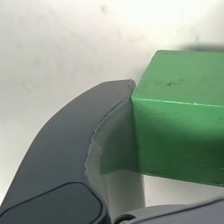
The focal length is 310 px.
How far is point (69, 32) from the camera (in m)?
0.181
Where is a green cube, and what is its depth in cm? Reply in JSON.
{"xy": [192, 115], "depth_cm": 10.2}
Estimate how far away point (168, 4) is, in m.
0.156
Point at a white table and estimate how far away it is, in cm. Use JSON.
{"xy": [4, 17], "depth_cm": 18.7}
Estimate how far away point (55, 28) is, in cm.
18.2
